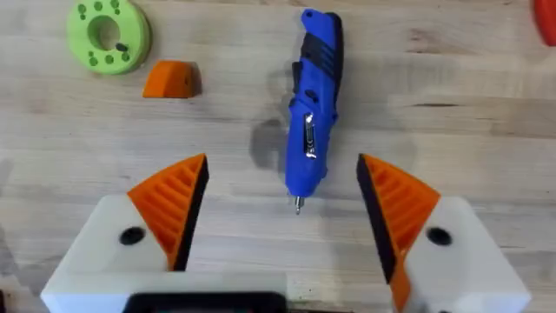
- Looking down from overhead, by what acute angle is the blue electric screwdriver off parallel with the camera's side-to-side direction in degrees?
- about 86°
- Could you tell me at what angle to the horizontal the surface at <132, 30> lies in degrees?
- about 1°
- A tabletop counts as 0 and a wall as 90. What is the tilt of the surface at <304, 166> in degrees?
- about 6°
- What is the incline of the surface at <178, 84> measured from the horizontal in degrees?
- about 88°
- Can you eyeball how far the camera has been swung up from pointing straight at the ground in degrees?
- about 11°
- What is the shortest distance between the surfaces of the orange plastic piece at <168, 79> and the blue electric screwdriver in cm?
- about 11.0 cm
